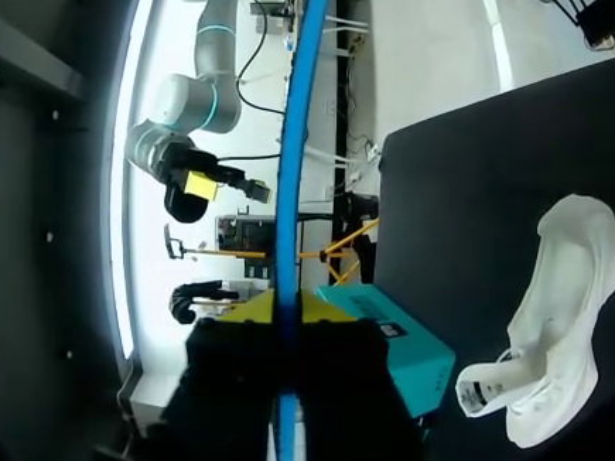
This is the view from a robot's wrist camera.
- Is the surface at <43, 81> nearer to the camera than the surface at <112, 161>, or the other way round?
- The surface at <43, 81>.
- Please report the distance between the lens and the surface at <262, 211>. Give it in centimetres. A rough figure will do. Spell it out.
- Three hundred fourteen centimetres.
- How far is the surface at <72, 366> from me, looking through this camera, in centimetres? A rough figure will do. Spell it out.
- Two hundred fifty-seven centimetres.
- Which is further into the scene, the surface at <50, 28> or the surface at <147, 372>?
- The surface at <147, 372>.
- how far is it the surface at <147, 372> to the surface at <72, 366>
Give it in centimetres. A rough figure will do. Spell it out.
- One hundred eleven centimetres.
- How far is the surface at <340, 74> from me, looking through this camera, in centimetres? A rough figure will do. Spell it out.
- Three hundred fourteen centimetres.
